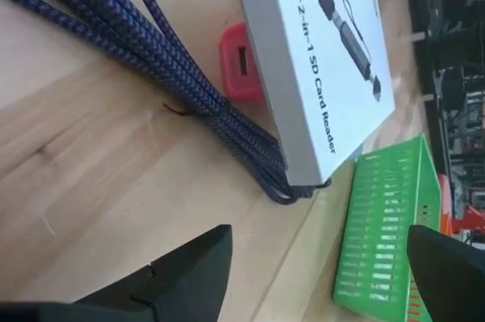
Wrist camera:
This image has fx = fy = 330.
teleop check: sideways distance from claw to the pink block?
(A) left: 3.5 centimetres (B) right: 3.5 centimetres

A

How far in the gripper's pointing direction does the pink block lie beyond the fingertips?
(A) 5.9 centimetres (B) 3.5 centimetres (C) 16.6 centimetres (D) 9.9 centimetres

A

